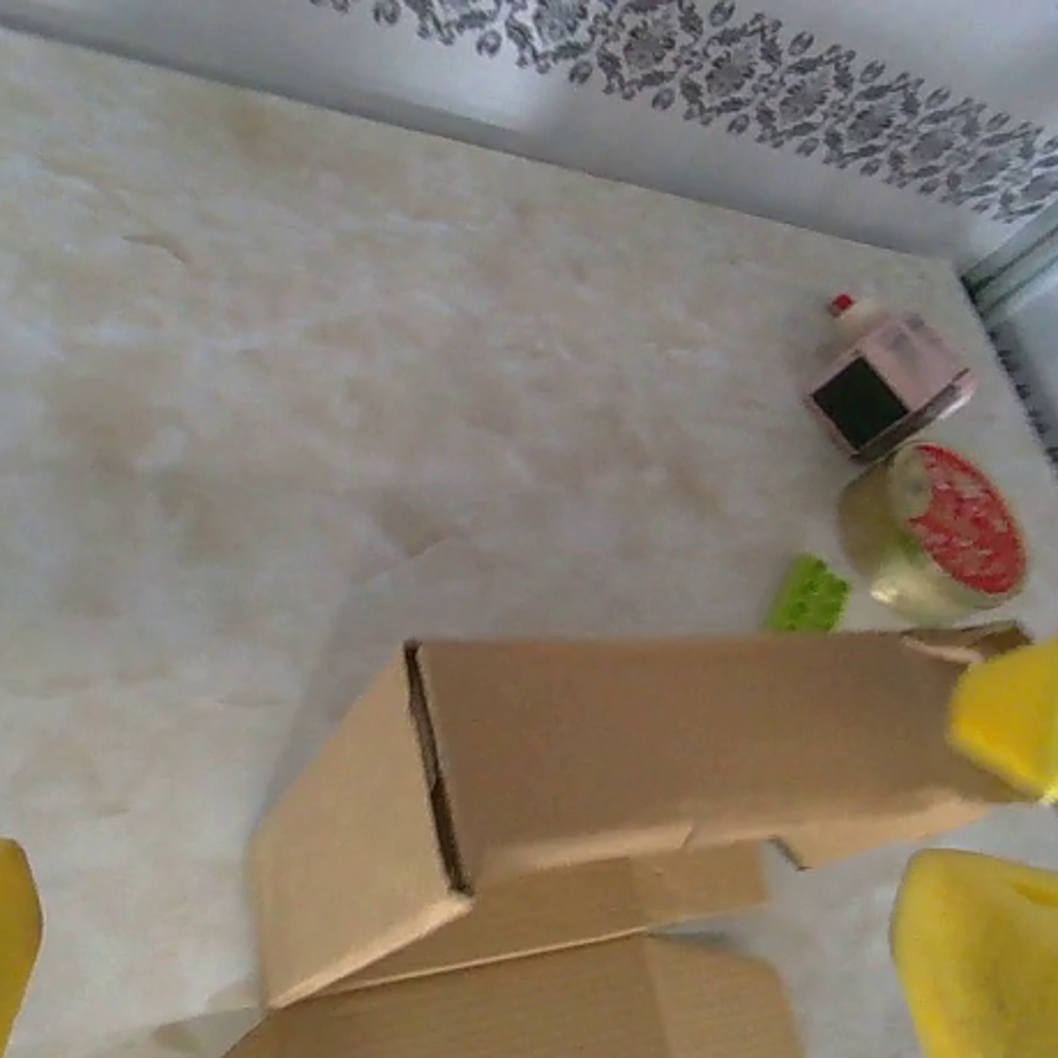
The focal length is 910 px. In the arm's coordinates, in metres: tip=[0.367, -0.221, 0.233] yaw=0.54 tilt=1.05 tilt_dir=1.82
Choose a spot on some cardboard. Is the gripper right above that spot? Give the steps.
Cardboard: at (515, 807)
Going straight down, the gripper lands at: (126, 1009)
Gap right in the picture ~ 0.043 m
Gap up in the picture ~ 0.029 m
Picture right, in the arm's axes = (cos(yaw), sin(yaw)) = (cos(0.54), sin(0.54)) = (0.858, 0.514)
Picture up, in the arm's axes = (-sin(yaw), cos(yaw)) = (-0.514, 0.858)
Move = gap right * picture right + gap up * picture up = 0.043 * (0.858, 0.514) + 0.029 * (-0.514, 0.858) = (0.022, 0.047) m
Goal = tip + move = (0.367, -0.221) + (0.022, 0.047) = (0.389, -0.174) m
Length of the move = sqrt(0.022**2 + 0.047**2) = 0.052 m
Lined up (within 0.02 m)? 0.052 >= 0.02, so no
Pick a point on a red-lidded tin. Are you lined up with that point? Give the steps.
Red-lidded tin: at (930, 531)
Going straight down, the gripper lands at: (126, 1009)
Gap right in the picture ~ 0.348 m
Gap up in the picture ~ 0.232 m
Picture right, in the arm's axes = (cos(yaw), sin(yaw)) = (cos(0.54), sin(0.54)) = (0.858, 0.514)
Picture up, in the arm's axes = (-sin(yaw), cos(yaw)) = (-0.514, 0.858)
Move = gap right * picture right + gap up * picture up = 0.348 * (0.858, 0.514) + 0.232 * (-0.514, 0.858) = (0.179, 0.378) m
Goal = tip + move = (0.367, -0.221) + (0.179, 0.378) = (0.546, 0.157) m
Length of the move = sqrt(0.179**2 + 0.378**2) = 0.418 m
Lined up (within 0.02 m)? 0.418 >= 0.02, so no
